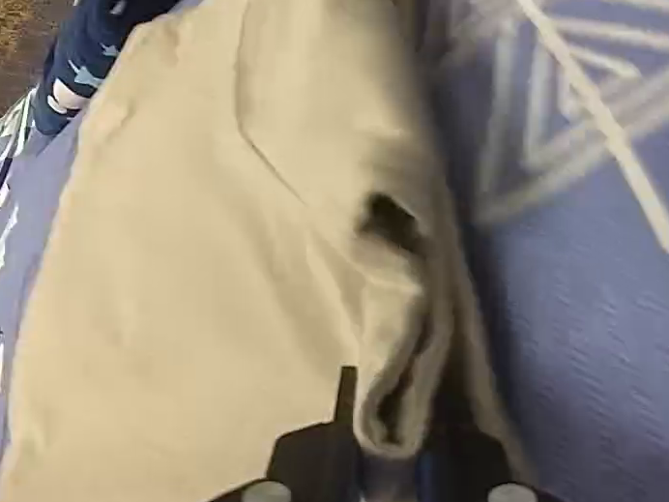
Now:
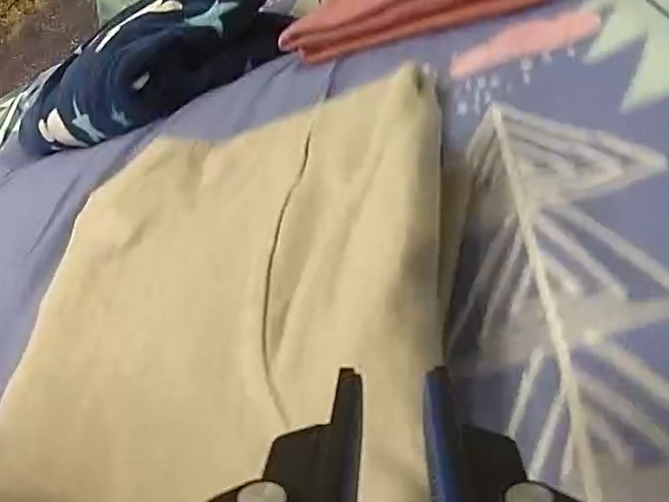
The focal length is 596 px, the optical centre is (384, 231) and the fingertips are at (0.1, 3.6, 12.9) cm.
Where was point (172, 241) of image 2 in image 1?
[162, 97]
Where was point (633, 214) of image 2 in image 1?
out of view
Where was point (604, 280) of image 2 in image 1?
out of view
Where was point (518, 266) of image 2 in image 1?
out of view
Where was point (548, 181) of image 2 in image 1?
out of view
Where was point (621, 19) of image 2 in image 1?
out of view
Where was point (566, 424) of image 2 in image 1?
[554, 67]
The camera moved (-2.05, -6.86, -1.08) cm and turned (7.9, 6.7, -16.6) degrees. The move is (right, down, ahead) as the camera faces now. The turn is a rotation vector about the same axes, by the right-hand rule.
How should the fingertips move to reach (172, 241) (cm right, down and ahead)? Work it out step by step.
Match in image 1: (162, 97)
Lens distortion: too large to triangulate
Depth by eye ≈ 29.7 cm
Right of the camera ≈ -11.1 cm
Down from the camera ≈ 0.5 cm
From the fingertips = (right, down, depth) - fingertips = (-11.1, 0.5, 29.7) - (0.1, 3.6, 12.9) = (-11.2, -3.1, 16.8) cm
Between the fingers? no
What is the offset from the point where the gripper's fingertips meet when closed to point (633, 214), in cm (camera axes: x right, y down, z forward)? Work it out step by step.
Match in image 1: out of view, so can't triangulate
Depth by eye ≈ 20.2 cm
Right of the camera ≈ 9.0 cm
Down from the camera ≈ -0.6 cm
From the fingertips = (right, down, depth) - fingertips = (9.0, -0.6, 20.2) - (0.1, 3.6, 12.9) = (8.9, -4.2, 7.3) cm
Between the fingers? no
